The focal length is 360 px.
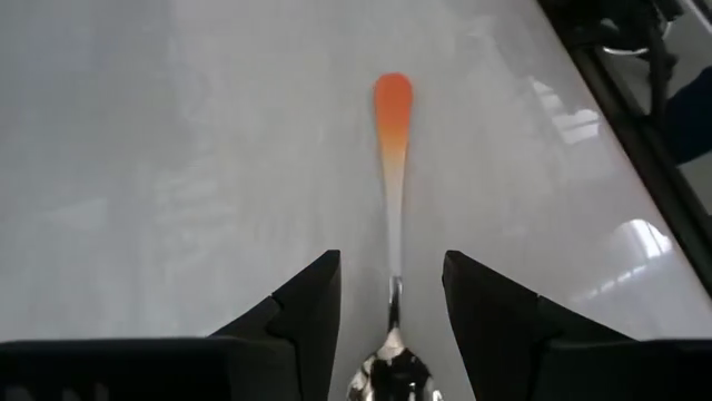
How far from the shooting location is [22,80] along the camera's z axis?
161mm

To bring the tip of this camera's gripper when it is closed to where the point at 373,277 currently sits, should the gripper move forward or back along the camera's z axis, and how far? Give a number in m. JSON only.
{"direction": "forward", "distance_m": 0.031}

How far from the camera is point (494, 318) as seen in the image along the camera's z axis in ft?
0.241

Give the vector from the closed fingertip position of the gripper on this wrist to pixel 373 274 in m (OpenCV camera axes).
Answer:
(-0.005, 0.009, 0.032)

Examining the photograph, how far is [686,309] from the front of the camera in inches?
5.76

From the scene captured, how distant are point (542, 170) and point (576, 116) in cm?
4.0

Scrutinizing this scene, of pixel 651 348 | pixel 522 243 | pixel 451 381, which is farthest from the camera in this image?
pixel 522 243

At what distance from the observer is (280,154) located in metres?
0.157

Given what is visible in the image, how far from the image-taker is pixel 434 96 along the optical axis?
0.574 feet

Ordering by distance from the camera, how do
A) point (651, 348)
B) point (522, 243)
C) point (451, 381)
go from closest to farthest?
point (651, 348) < point (451, 381) < point (522, 243)

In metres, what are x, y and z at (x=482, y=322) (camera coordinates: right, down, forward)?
(0.027, 0.026, 0.079)

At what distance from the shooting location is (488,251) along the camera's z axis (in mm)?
148

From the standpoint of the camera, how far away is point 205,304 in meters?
0.132

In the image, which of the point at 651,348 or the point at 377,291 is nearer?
the point at 651,348

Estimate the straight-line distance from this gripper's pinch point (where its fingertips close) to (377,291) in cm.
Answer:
3.3

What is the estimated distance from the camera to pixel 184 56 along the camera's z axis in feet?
0.566

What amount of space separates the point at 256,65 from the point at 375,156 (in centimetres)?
7.4

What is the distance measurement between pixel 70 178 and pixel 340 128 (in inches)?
4.48

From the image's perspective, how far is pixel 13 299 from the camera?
0.128m

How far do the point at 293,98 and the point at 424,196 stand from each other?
76 millimetres

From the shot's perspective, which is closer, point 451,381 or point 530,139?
point 451,381

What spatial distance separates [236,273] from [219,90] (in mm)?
86

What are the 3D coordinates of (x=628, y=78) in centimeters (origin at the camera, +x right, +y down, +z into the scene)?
(14.0, -6.5, 18.6)

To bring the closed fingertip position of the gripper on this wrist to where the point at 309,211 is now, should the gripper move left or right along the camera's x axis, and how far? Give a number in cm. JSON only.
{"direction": "left", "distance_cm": 3.1}

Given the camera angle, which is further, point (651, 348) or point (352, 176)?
point (352, 176)

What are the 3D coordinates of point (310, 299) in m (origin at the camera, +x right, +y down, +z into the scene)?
(-0.010, 0.019, 0.073)

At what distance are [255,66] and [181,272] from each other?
0.331 ft
